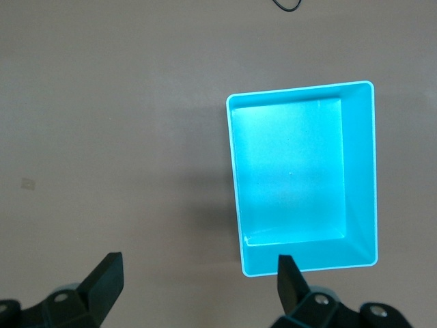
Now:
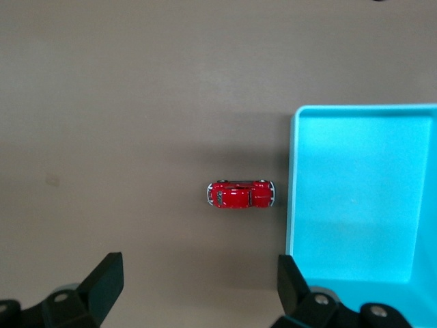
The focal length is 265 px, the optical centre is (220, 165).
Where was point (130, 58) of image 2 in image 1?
[91, 71]
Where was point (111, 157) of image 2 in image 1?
[81, 158]
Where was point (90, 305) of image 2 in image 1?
on the gripper
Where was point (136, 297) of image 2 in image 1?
hidden
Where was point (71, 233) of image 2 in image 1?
[49, 231]
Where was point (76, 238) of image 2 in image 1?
[54, 235]
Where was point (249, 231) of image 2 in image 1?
[208, 210]
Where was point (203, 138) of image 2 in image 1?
[159, 133]
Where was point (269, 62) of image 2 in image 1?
[207, 65]
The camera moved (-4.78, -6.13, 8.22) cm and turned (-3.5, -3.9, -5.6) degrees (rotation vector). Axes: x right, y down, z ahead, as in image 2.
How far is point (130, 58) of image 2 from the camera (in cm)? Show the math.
Match in image 1: (91, 71)
Lens distortion: small
Without the rotation = (91, 71) rotated by (3.5, 3.9, 5.6) degrees = (120, 44)
Disparity in y = 44 - 58 = -14 px
Pixels from centre = 44 - 165 = -121 px
Depth = (focal length × move down - pixels from centre × move ahead) / disparity = (265 × (-6.13) - (-121) × 8.22) / (-14) = (-1624.45 - (-994.62)) / (-14) = -629.83 / (-14) = 45.0 cm
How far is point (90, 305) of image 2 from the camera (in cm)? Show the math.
Match in image 1: it moves with the camera, so can't triangulate
Depth by eye ≈ 11.3 cm
